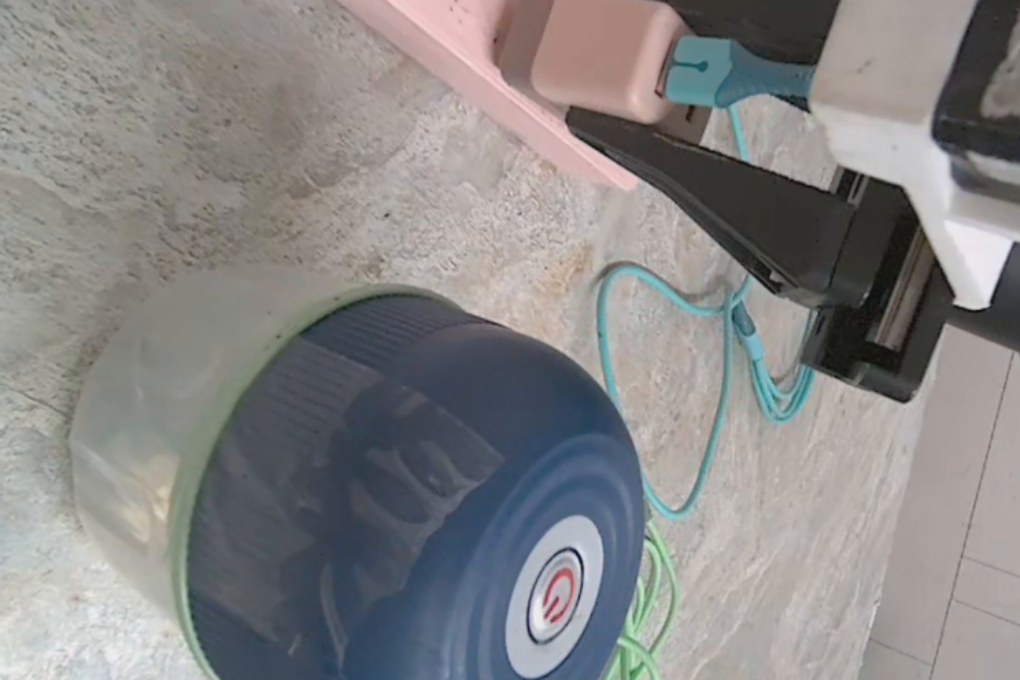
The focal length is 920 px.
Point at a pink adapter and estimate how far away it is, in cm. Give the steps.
Position in the image: (587, 50)
Opposite edges: (540, 38), (667, 65)
Apparent span = √((667 − 540)² + (65 − 38)²) = 130 px
Actual span ≈ 3.6 cm
Distance = focal length × actual span / apparent span = 920 × 3.6 / 130 = 25.5 cm
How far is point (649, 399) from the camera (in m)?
0.408
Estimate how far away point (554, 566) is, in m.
0.167
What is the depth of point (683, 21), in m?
0.258
